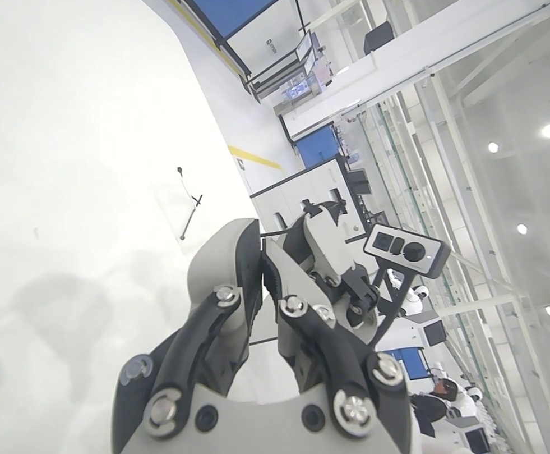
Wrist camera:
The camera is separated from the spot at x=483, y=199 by 4.093 metres.
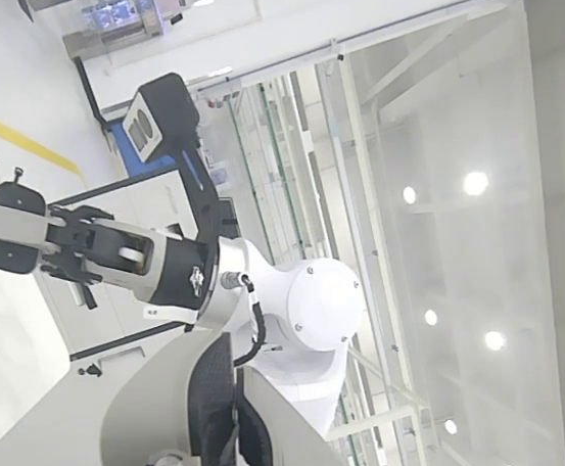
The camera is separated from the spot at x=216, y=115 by 5.324 metres.
